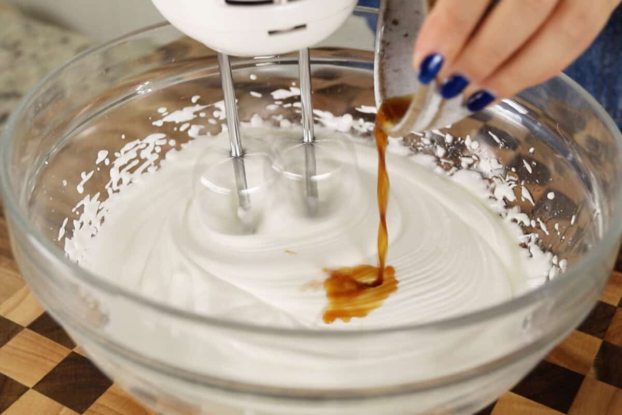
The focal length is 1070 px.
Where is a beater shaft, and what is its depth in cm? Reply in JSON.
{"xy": [234, 136], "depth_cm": 52.5}
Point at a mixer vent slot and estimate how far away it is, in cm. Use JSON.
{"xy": [288, 30], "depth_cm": 41.4}
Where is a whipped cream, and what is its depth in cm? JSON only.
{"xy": [294, 243], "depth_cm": 50.9}
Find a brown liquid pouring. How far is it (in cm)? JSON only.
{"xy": [368, 278], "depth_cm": 49.0}
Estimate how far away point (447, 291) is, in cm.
48.2
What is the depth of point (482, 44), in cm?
38.0
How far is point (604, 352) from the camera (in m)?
0.495
